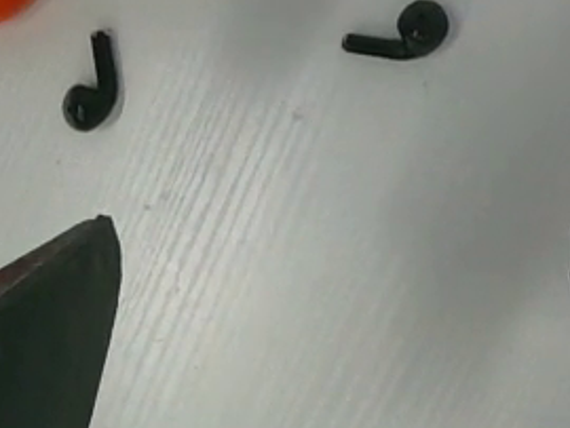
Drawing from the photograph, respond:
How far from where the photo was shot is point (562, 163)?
0.787ft

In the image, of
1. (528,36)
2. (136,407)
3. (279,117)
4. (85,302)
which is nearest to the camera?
(85,302)

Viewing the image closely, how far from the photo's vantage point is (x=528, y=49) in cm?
23.9

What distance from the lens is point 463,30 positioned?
24.3cm

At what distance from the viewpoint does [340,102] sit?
0.834 ft

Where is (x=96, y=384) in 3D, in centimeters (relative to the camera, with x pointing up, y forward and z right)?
(-2.8, 14.3, -3.1)

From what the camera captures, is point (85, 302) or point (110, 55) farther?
point (110, 55)

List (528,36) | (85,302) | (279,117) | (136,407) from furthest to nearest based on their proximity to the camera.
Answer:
1. (136,407)
2. (279,117)
3. (528,36)
4. (85,302)

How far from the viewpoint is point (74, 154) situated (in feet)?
0.908

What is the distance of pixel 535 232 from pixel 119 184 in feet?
0.437

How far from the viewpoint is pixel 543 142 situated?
24.1 cm

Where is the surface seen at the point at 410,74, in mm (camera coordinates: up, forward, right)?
(43, 248, 39)

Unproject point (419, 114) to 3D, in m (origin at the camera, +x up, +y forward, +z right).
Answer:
(0.030, 0.249, 0.041)

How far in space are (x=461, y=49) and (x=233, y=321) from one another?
0.367 feet

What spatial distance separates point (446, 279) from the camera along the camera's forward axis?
252 millimetres

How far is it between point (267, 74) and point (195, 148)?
0.109 feet

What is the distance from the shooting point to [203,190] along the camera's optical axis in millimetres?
267

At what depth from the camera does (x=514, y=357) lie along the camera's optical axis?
0.249 m

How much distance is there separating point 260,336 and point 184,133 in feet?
0.226

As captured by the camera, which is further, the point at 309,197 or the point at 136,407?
the point at 136,407

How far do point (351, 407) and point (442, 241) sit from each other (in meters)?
0.060

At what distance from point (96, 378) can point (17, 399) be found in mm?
34
